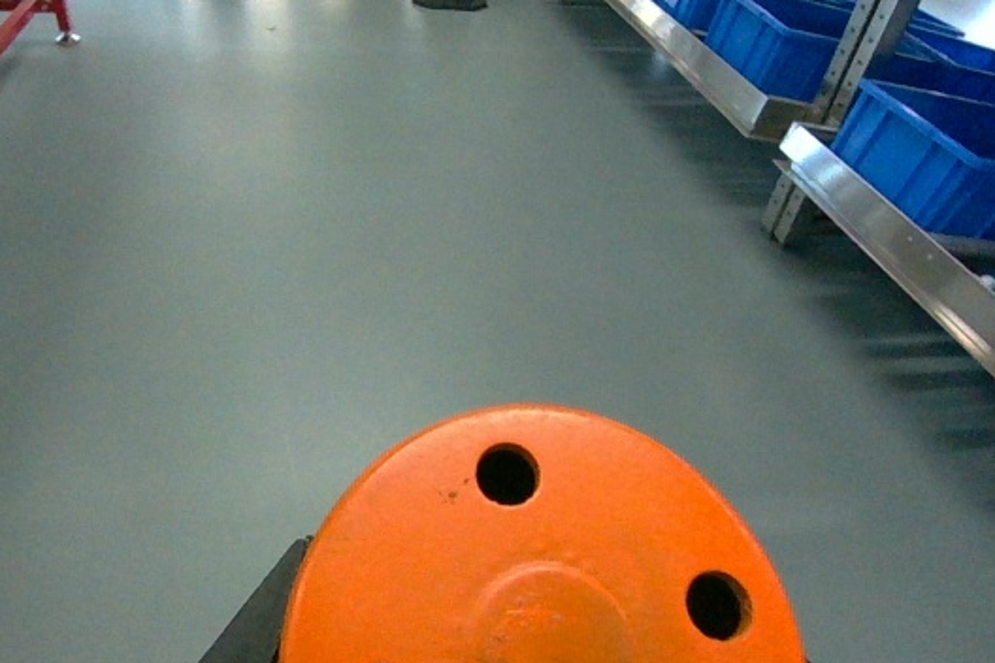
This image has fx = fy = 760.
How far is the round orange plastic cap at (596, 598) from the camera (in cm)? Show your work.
True size ≈ 4.5 cm
Edge pixels: (293, 598), (786, 598)
Size in the image = 786 - 293 = 493 px
Distance from the camera = focal length × true size / size in the image = 760 × 4.5 / 493 = 6.9 cm
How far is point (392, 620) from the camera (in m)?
0.065
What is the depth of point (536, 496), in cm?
6.8
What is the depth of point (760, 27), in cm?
190.5
